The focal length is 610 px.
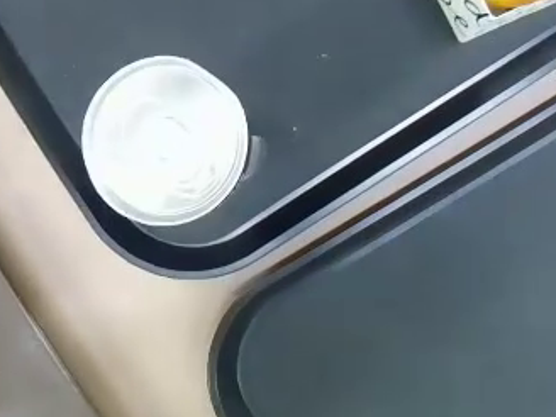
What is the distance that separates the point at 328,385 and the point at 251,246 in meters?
0.08

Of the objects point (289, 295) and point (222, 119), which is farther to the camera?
point (289, 295)

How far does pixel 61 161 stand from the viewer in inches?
11.81

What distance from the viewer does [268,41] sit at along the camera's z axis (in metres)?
0.29

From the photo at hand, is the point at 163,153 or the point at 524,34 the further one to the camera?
the point at 524,34

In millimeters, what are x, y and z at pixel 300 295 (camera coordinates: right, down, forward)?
(12, 43, 305)

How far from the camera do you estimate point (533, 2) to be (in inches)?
8.84

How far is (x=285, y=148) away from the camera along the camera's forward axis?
0.981ft

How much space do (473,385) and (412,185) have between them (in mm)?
112

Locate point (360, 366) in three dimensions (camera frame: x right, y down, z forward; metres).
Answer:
(0.043, 0.081, 0.308)

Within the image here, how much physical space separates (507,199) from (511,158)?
0.02 m

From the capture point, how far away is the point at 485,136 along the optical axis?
29.8 centimetres

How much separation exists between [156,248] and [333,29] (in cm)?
13.9

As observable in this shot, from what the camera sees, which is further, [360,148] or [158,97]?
[360,148]

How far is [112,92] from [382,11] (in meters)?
0.16

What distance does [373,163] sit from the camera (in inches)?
11.80

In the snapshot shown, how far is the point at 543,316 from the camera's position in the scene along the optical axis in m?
0.31

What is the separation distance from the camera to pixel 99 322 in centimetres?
30.9

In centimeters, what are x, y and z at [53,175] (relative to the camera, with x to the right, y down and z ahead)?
(-11.5, -1.9, 30.3)

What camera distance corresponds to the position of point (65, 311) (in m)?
0.31

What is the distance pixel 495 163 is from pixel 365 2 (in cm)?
10.3
